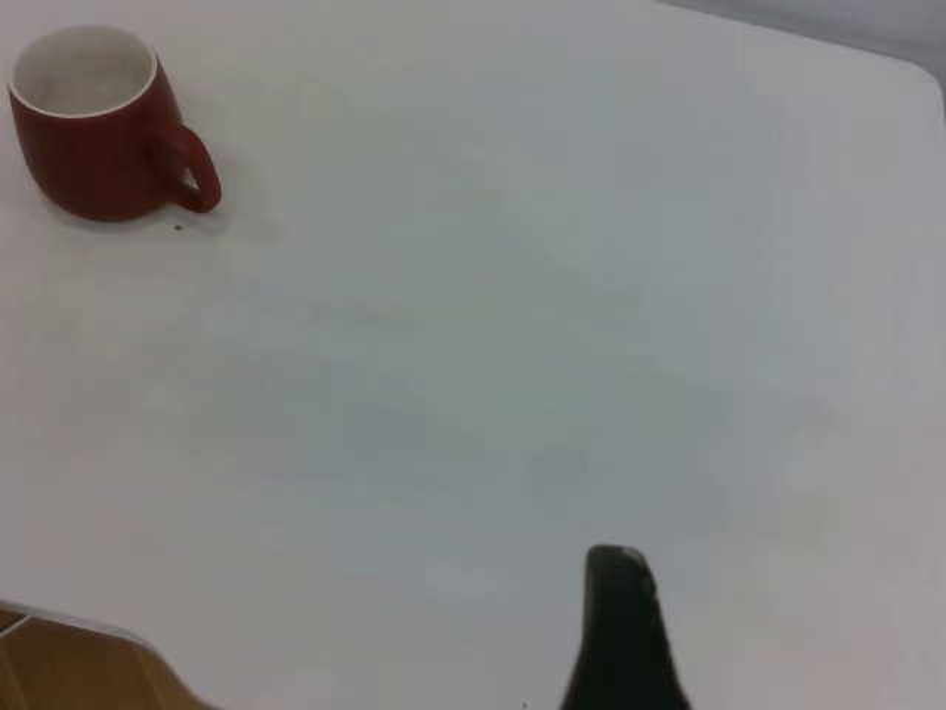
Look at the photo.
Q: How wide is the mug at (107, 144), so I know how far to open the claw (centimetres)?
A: Approx. 9.4 centimetres.
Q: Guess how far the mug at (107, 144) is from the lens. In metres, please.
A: Approx. 0.508 metres.
